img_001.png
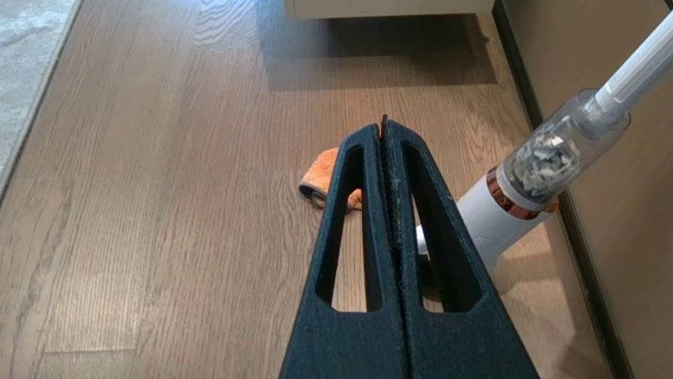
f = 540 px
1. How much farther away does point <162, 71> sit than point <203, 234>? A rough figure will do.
approximately 21 cm
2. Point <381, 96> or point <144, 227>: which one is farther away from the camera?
point <381, 96>
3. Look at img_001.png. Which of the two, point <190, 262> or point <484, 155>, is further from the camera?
point <484, 155>
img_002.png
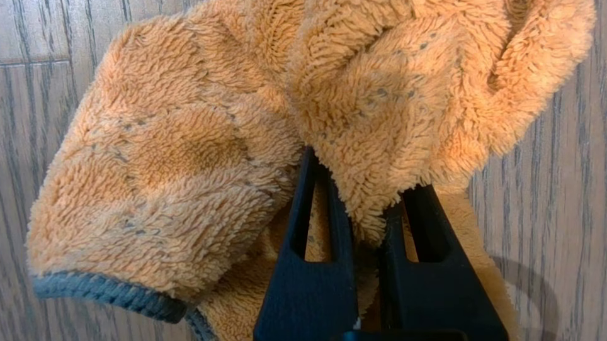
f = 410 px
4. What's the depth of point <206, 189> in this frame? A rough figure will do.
approximately 12 cm
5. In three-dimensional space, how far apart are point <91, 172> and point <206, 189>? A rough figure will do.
approximately 3 cm
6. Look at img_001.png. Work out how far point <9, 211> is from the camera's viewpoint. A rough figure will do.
approximately 86 cm
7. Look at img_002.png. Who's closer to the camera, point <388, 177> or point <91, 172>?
point <388, 177>
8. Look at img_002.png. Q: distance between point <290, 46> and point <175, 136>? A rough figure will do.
approximately 4 cm
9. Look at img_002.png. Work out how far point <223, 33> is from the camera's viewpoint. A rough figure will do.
approximately 12 cm
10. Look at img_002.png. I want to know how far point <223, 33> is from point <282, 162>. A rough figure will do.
approximately 4 cm
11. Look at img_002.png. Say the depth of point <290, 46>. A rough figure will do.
approximately 11 cm
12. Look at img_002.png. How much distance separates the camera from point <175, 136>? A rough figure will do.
approximately 12 cm
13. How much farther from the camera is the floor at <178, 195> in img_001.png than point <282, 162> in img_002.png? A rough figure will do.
75 cm
